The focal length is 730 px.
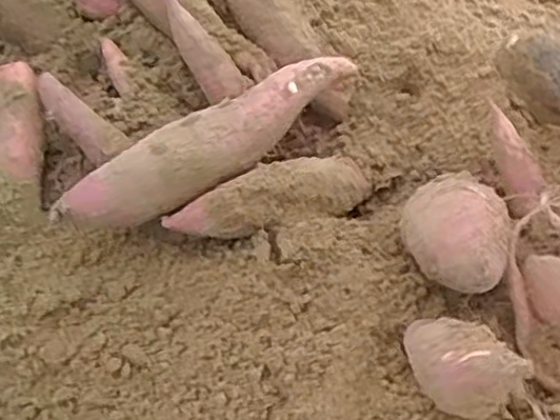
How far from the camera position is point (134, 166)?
0.61m

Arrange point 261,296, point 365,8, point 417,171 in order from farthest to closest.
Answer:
1. point 365,8
2. point 417,171
3. point 261,296

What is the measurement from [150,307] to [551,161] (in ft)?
1.33

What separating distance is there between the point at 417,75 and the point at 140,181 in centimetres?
31.3

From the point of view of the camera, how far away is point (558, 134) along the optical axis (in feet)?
2.35

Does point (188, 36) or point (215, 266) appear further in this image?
point (188, 36)

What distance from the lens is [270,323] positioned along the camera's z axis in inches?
22.89

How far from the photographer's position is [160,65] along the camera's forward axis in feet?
2.44

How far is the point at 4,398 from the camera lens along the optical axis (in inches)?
24.33

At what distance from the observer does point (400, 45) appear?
762 millimetres

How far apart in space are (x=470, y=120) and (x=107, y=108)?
14.12 inches

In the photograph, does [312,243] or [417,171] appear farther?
[417,171]

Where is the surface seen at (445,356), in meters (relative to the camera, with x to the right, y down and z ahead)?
(0.089, 0.078, 0.392)

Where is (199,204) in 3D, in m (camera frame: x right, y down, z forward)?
(-0.069, -0.004, 0.622)

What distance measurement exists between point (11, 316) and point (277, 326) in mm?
239

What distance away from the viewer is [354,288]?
57.5cm

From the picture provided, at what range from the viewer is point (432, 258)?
510 mm

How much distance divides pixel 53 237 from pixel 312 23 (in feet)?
1.12

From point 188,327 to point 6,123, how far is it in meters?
0.27

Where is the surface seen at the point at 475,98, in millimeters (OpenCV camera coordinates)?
(195, -111, 731)

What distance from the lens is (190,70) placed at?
29.14 inches

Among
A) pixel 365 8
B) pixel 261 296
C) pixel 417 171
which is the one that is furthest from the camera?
pixel 365 8
